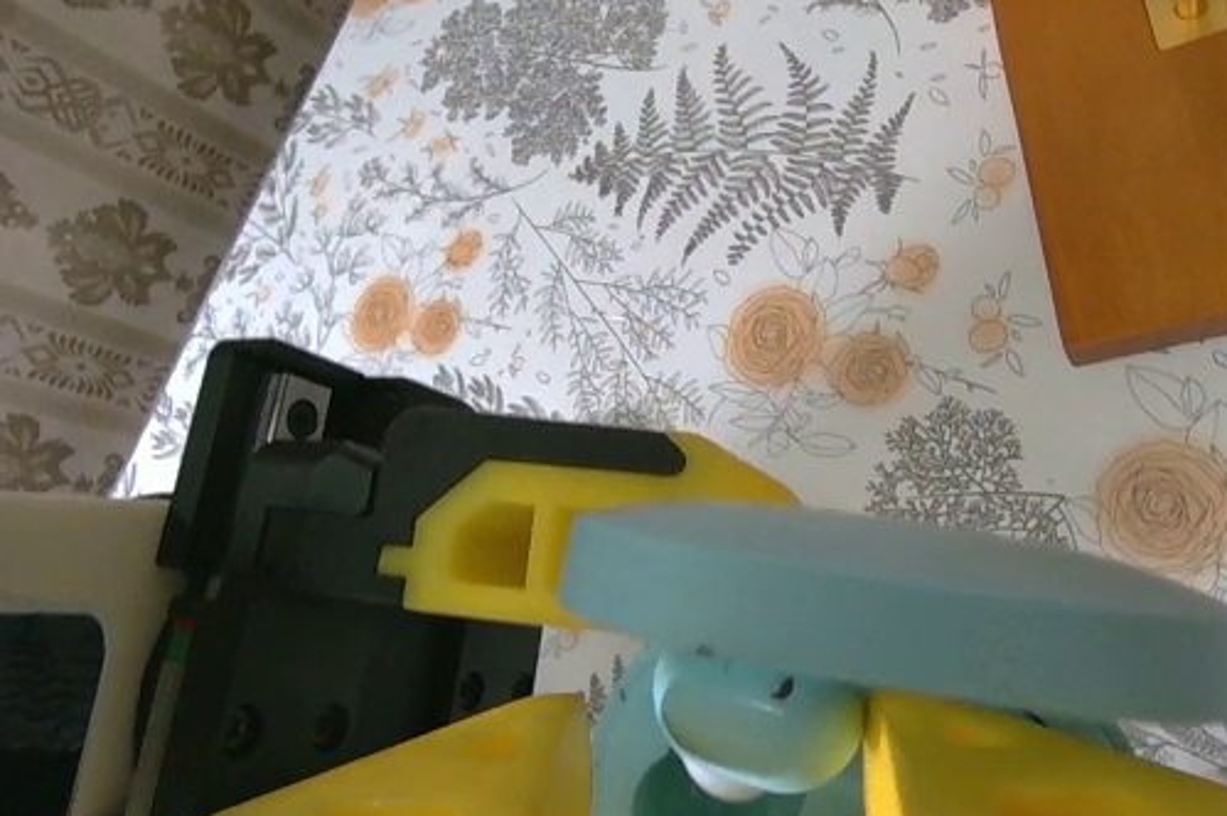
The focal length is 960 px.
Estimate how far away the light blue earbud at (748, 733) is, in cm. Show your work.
Physical span: about 1.9 cm
Opposite edges: (656, 716), (854, 754)
Apparent span = sqrt((854 - 656)^2 + (754 - 716)^2) = 202 px
Depth = focal length * physical span / apparent span = 960 * 1.9 / 202 = 9.0 cm
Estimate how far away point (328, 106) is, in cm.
54.6
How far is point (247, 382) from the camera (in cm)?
15.1
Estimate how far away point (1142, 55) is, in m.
0.309
